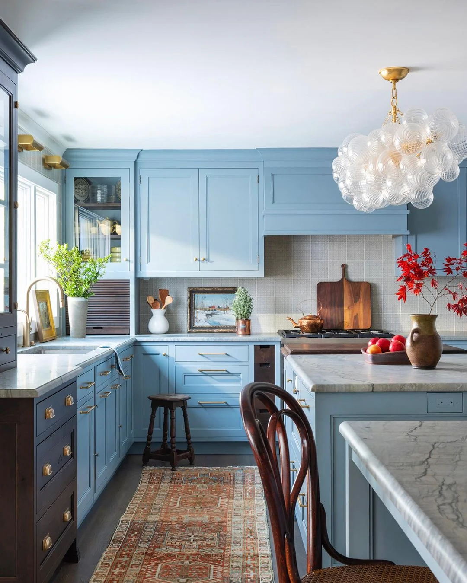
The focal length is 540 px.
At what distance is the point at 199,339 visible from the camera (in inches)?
168

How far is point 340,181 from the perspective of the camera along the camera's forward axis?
2875 mm

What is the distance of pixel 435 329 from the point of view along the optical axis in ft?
7.92

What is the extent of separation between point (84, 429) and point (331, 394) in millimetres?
1372

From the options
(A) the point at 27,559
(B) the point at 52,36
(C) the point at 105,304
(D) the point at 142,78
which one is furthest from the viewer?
(C) the point at 105,304

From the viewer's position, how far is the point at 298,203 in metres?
4.46

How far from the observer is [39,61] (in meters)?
2.81

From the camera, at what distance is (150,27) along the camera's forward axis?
2.45 m

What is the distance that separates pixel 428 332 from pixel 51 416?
163cm

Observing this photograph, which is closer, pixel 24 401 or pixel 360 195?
pixel 24 401

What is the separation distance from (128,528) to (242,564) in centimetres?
70

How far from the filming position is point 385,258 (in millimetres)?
4875

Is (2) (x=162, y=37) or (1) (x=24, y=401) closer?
(1) (x=24, y=401)

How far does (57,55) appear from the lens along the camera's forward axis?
274 cm

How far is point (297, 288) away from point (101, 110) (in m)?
2.25

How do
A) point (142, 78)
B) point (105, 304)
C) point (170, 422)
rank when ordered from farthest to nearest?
1. point (105, 304)
2. point (170, 422)
3. point (142, 78)

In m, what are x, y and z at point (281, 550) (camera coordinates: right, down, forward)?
(0.10, 0.52, 1.08)

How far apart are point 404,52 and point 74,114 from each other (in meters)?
2.11

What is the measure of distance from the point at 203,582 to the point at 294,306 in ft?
9.31

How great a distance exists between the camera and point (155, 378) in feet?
14.1

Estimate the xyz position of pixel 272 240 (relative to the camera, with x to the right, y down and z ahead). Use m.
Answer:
(0.35, -0.45, 4.85)

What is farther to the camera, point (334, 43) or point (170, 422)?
point (170, 422)

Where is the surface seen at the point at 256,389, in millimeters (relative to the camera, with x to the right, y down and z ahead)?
(51, 221, 1230)
